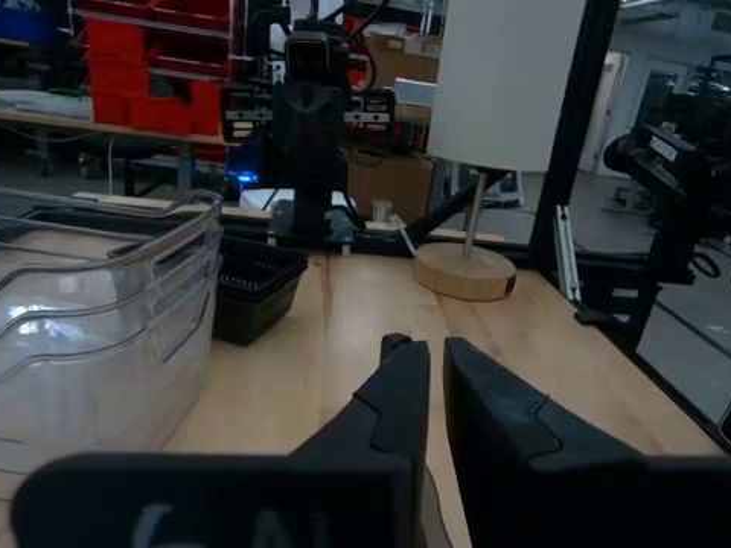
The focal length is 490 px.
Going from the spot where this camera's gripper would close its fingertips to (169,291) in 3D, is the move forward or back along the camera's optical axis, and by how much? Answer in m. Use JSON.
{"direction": "forward", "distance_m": 0.193}

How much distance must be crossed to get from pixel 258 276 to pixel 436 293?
0.784ft

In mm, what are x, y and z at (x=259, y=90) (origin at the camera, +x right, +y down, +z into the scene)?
(-117, -205, 561)

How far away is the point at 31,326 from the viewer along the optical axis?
250mm

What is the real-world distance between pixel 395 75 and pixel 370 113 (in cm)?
222.9

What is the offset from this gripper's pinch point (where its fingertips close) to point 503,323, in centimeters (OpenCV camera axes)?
(15.1, 4.0, 48.3)

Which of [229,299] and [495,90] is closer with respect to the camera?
[229,299]

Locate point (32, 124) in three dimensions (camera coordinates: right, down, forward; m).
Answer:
(-1.392, -0.629, 2.155)

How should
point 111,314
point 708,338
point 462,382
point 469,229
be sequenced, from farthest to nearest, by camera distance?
point 708,338
point 469,229
point 111,314
point 462,382

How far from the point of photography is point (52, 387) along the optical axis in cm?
26.4

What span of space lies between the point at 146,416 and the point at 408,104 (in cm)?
214.4

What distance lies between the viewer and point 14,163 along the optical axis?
140.68 inches

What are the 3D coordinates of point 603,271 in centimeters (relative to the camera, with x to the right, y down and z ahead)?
(39.0, -0.4, 77.9)

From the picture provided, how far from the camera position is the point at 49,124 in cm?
213.6

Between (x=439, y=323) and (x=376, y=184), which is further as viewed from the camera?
(x=376, y=184)

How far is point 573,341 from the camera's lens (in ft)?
1.850

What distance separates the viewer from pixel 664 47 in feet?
14.293

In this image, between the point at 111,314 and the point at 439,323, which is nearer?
the point at 111,314

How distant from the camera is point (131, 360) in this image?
11.02 inches

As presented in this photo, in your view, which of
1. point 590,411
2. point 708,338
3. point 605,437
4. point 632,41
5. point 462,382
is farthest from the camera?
point 632,41

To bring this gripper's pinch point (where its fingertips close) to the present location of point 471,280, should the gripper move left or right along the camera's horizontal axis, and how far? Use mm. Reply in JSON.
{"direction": "right", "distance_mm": 122}

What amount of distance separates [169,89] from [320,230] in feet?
5.916

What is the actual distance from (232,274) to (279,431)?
234 millimetres

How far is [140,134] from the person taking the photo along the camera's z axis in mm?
2118

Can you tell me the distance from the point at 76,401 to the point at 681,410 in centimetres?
49.5

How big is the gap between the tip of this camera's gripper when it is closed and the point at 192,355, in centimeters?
29.6

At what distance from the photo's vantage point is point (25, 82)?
3.179 m
